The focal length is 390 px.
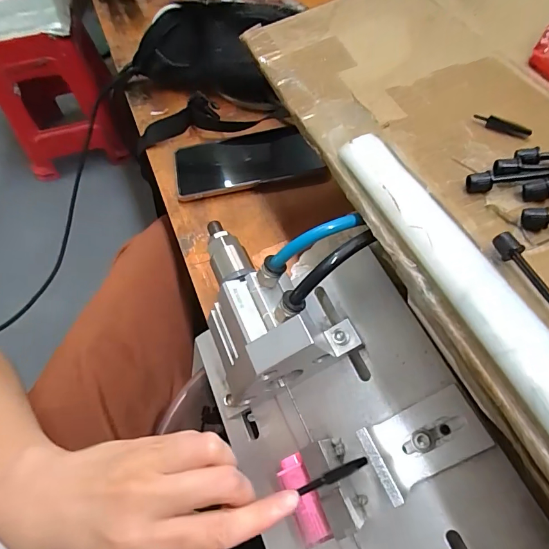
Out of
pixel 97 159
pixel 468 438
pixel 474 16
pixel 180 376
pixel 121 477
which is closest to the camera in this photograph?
pixel 121 477

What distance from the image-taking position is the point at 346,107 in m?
0.268

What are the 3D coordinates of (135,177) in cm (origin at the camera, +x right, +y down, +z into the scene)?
(-55.8, -38.8, 155.6)

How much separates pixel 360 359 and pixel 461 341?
0.097 meters

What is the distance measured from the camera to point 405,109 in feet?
0.845

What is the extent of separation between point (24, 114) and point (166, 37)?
3.719ft

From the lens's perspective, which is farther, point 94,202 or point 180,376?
point 94,202

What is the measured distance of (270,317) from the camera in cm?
24.0

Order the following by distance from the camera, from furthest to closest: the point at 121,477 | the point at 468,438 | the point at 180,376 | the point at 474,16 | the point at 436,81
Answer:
the point at 180,376
the point at 474,16
the point at 436,81
the point at 468,438
the point at 121,477

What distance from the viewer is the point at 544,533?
8.01 inches

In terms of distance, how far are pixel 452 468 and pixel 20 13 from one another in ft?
5.523

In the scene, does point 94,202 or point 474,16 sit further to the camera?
point 94,202

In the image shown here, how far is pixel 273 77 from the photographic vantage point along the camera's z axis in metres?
0.304

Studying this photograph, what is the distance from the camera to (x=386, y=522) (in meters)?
0.230

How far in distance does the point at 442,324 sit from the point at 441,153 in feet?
0.368

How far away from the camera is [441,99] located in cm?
25.8

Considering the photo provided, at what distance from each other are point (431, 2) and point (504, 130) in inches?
6.29

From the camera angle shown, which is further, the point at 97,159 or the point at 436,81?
the point at 97,159

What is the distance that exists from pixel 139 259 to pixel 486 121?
1.279ft

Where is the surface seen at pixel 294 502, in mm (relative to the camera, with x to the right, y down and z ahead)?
(10, 120, 204)

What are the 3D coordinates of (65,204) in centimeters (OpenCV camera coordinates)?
(-100.4, -33.6, 186.9)

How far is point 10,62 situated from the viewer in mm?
1137

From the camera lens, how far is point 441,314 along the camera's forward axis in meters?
0.184
